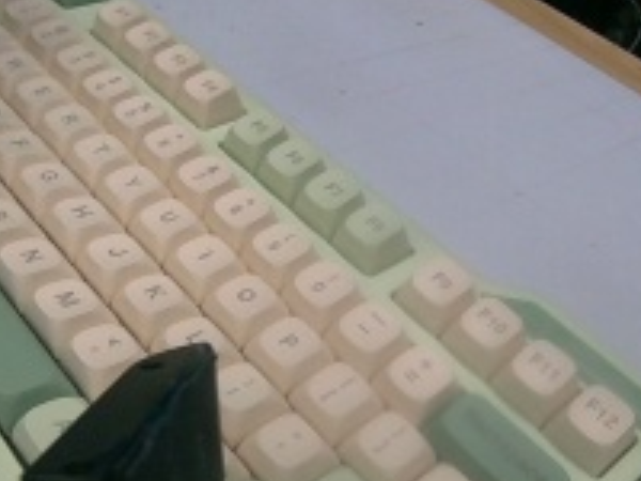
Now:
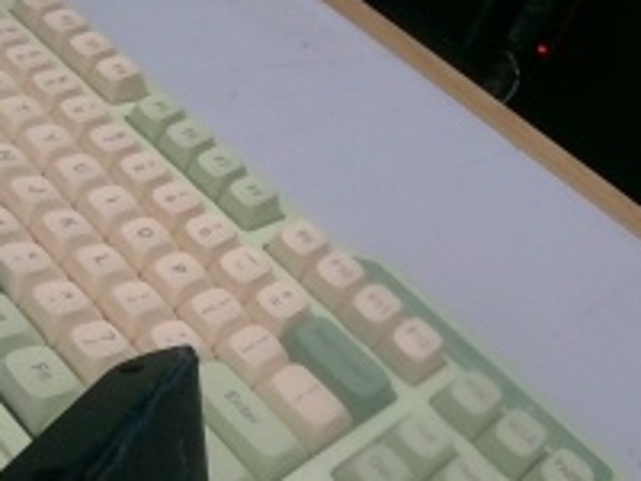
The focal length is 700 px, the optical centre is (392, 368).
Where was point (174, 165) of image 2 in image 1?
[278, 199]
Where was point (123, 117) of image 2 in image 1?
[216, 144]
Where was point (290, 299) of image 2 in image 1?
[430, 371]
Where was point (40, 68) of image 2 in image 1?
[121, 98]
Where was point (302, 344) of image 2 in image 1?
[451, 435]
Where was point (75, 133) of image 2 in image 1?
[162, 173]
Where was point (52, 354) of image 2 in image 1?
hidden
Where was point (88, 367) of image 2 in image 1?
out of view
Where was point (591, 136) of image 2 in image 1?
out of view
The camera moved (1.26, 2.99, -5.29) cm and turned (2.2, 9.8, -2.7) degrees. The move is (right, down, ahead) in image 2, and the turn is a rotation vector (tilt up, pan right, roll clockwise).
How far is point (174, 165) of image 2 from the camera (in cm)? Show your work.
Match in image 1: (278, 199)
Lens distortion: small
Corrected for the turn = (278, 199) rotated by (-2.2, -9.8, 2.7) degrees = (160, 212)
Disparity in y = 212 - 165 = 47 px
Pixels from centre = 212 - 368 = -156 px
Depth = (focal length · move down - pixels from centre · move ahead) / disparity = (700 · 2.99 - (-156) · (-5.29)) / 47 = (2093 - 825.24) / 47 = 1267.76 / 47 = 27.0 cm
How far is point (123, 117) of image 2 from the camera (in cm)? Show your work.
Match in image 1: (216, 144)
Lens distortion: small
Corrected for the turn = (216, 144) rotated by (-2.2, -9.8, 2.7) degrees = (96, 150)
Disparity in y = 150 - 117 = 33 px
Pixels from centre = 150 - 368 = -218 px
Depth = (focal length · move down - pixels from centre · move ahead) / disparity = (700 · 2.99 - (-218) · (-5.29)) / 33 = (2093 - 1153.22) / 33 = 939.78 / 33 = 28.5 cm
